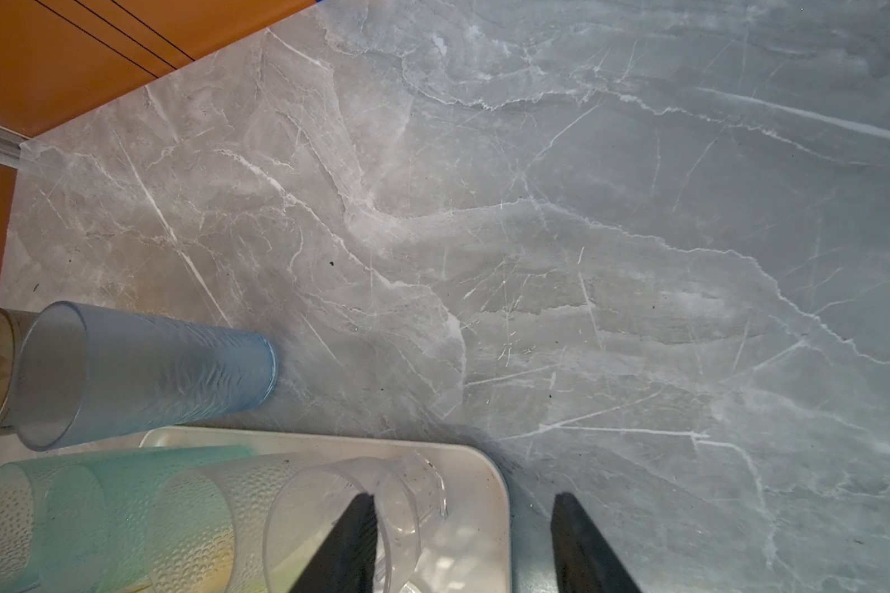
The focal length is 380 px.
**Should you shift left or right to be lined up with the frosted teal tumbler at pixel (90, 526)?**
Left, I think.

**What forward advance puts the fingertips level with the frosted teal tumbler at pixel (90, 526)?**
8.5 cm from the fingertips.

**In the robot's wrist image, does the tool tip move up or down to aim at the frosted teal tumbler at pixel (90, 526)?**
I'd say down.

